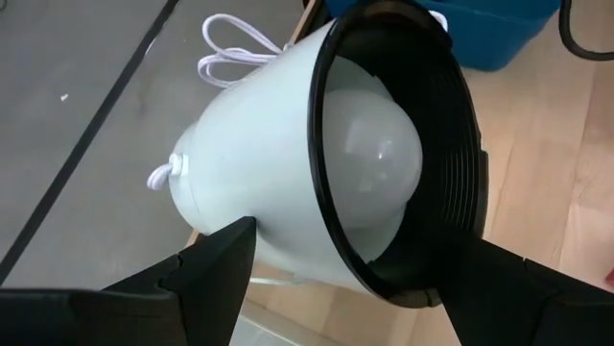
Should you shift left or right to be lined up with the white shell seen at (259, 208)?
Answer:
left
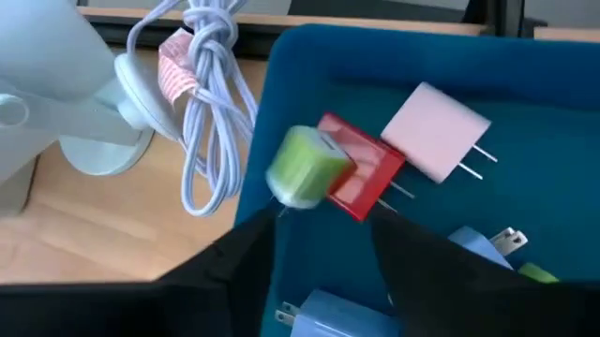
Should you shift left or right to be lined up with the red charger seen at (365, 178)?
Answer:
right
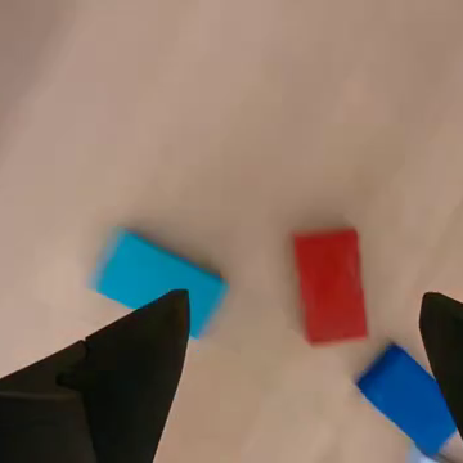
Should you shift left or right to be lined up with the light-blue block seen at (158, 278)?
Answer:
left
